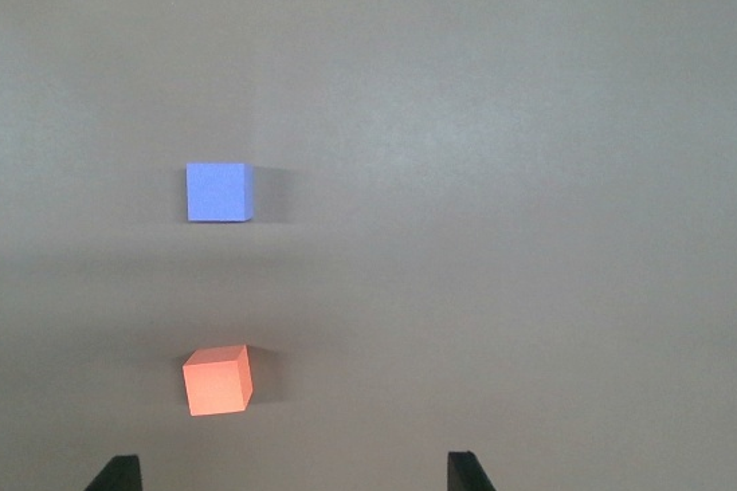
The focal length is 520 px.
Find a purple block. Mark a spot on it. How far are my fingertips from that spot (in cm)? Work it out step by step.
Where the fingertips would meet: pixel (295, 462), depth ≈ 16.4 cm
Purple block: pixel (219, 192), depth ≈ 54.1 cm
Forward = object depth - fingertip depth = 54.1 - 16.4 = 37.7 cm
Right of the fingertips ≈ -10.4 cm
Down from the fingertips ≈ -14.4 cm
Distance = √(forward² + right² + down²) = √(37.7² + (-10.4)² + (-14.4)²) = 41.7 cm
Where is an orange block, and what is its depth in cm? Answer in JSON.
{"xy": [218, 378], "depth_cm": 57.9}
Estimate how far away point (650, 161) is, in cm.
58.8
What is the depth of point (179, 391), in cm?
64.4
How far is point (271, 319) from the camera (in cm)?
62.6
